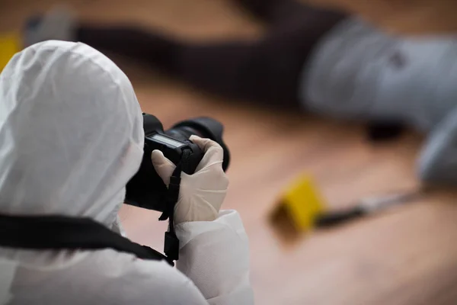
The span of the white latex glove from edge to edge is 0.09 m.
The camera is separated from the camera lens near <201, 132> by 1.41 m.
The segment joining the black digital camera near <173, 151> and the camera lens near <201, 132> has a length of 0.11 m.
Seen from the camera, the camera strap near <170, 207> lies at a depth of 1.33 m.
